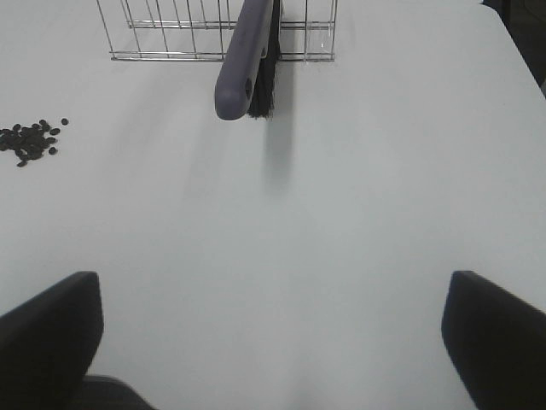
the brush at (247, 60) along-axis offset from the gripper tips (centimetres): 27.9
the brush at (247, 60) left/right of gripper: left
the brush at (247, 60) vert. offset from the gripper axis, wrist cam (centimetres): 4.6 up
